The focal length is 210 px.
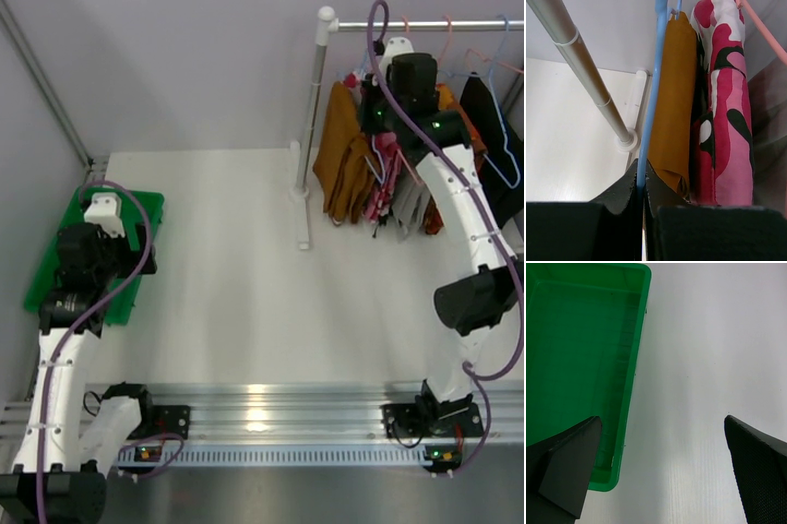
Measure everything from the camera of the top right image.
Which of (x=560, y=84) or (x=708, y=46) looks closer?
(x=708, y=46)

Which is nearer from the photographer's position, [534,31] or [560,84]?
[534,31]

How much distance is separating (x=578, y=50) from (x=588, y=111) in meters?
0.389

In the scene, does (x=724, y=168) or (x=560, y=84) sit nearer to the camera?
(x=724, y=168)

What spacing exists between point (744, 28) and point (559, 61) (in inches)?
19.86

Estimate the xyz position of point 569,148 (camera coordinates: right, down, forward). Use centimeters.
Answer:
(-21.5, 4.5, 51.5)

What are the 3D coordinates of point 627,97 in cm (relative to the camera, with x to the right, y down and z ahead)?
(-7.5, -8.3, 54.6)

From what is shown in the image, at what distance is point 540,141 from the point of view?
0.526 meters

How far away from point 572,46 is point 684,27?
0.164m

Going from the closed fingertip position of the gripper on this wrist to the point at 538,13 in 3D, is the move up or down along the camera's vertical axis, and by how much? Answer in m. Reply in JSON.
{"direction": "up", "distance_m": 0.095}

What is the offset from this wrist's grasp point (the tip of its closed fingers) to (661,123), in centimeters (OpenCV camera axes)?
(1.6, -2.9, 7.1)

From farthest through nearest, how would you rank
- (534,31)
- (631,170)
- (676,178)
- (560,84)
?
(560,84)
(534,31)
(676,178)
(631,170)

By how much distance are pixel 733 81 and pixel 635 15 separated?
0.241 metres

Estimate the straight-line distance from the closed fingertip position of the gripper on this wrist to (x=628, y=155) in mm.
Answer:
341

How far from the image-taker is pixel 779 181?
0.240 m

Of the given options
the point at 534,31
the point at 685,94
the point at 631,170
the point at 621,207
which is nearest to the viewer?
the point at 621,207

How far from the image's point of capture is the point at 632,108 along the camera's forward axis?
517 mm

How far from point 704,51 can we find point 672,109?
116 millimetres

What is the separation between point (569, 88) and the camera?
0.565 metres

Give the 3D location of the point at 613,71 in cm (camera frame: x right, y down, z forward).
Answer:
(-11.7, -15.9, 57.1)

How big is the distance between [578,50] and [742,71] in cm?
17.0

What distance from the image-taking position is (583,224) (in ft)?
0.102

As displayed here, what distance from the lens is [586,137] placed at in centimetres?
52.1

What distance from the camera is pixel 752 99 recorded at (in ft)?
1.008

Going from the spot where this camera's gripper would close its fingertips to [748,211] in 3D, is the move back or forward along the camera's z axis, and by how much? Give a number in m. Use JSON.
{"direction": "back", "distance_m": 0.114}

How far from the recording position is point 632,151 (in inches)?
19.51

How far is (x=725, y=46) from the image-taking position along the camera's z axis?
0.244 meters
